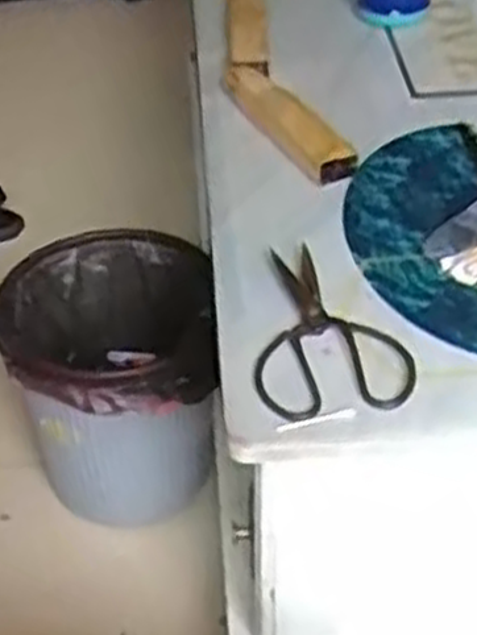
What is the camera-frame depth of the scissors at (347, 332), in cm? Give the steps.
Opposite edges: (303, 243), (302, 422)
Real size parallel to the image plane ≈ 14.0 cm
Size in the image = √((303 - 302)² + (422 - 243)²) = 179 px
Focal length ≈ 1010 px
Depth = focal length · real size / size in the image = 1010 · 14.0 / 179 = 79.0 cm
